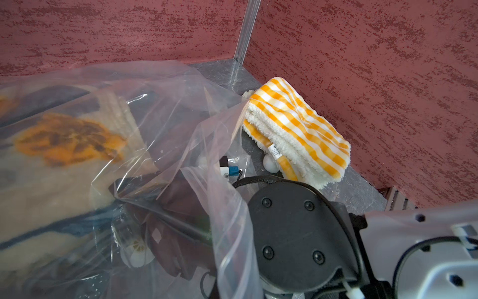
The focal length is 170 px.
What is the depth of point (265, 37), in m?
0.656
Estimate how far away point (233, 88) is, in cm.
58.5
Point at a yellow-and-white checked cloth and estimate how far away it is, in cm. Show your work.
Position in the image: (287, 130)
Endpoints: (252, 94), (338, 181)
Apparent size = sqrt((338 - 252)^2 + (181 - 94)^2) = 122 px
Physical size ≈ 25.6 cm
Depth = focal length * physical size / apparent size = 170 * 25.6 / 122 = 35.7 cm
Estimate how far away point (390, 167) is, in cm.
50.9
